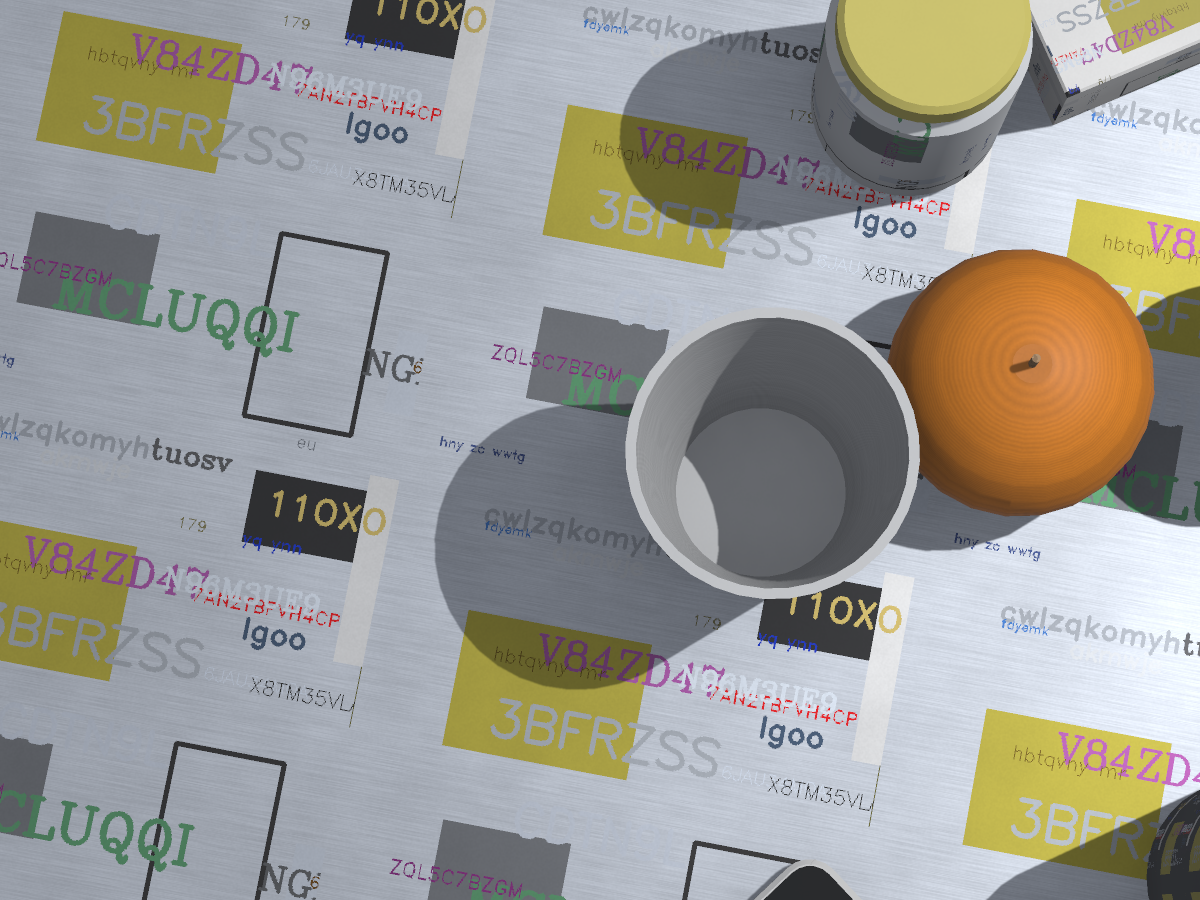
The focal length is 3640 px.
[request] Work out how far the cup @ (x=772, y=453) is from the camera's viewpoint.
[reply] 1124 millimeters
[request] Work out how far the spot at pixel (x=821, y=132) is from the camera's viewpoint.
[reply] 1123 millimeters
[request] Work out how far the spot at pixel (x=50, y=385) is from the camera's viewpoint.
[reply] 1133 millimeters
